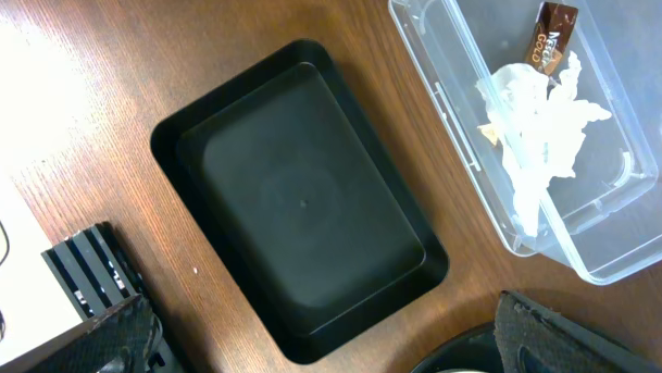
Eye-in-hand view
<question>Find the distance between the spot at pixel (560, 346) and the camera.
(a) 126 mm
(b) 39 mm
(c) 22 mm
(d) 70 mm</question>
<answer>d</answer>
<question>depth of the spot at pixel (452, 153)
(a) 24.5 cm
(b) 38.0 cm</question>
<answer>b</answer>
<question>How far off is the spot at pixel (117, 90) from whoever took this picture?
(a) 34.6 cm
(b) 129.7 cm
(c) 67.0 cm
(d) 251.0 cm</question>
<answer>a</answer>
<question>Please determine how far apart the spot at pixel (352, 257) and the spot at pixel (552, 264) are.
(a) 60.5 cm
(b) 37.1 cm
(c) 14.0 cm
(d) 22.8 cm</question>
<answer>d</answer>
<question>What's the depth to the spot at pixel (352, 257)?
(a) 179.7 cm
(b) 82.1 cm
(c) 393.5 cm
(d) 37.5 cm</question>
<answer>d</answer>
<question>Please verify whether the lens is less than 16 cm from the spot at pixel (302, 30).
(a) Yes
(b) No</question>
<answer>b</answer>
